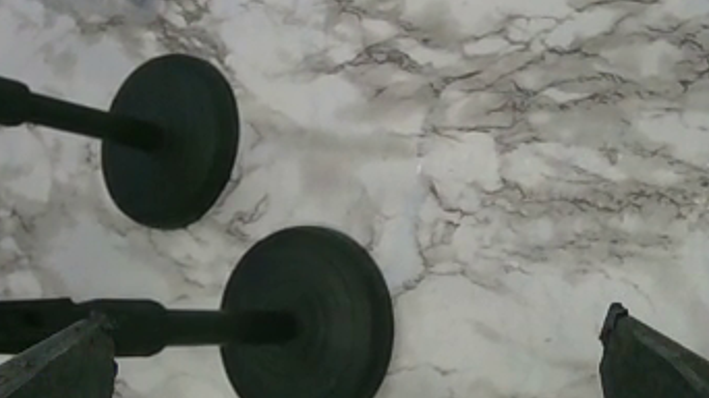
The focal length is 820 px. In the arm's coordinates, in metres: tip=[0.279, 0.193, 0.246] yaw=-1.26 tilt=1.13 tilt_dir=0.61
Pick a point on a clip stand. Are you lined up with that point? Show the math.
Clip stand: pixel (303, 326)
Going straight down, the gripper lands at: (674, 350)
Gap right in the image: about -0.182 m
Gap up in the image: about 0.016 m
Image right, in the arm's axes = (cos(yaw), sin(yaw)) = (cos(-1.26), sin(-1.26)) = (0.306, -0.952)
Image up, in the arm's axes = (-sin(yaw), cos(yaw)) = (0.952, 0.306)
Move = gap right * image right + gap up * image up = -0.182 * (0.306, -0.952) + 0.016 * (0.952, 0.306) = (-0.040, 0.178) m
Goal = tip + move = (0.279, 0.193) + (-0.040, 0.178) = (0.239, 0.371) m
Length of the move = sqrt((-0.040)^2 + 0.178^2) = 0.182 m
Lined up (within 0.02 m)? 0.182 >= 0.02, so no
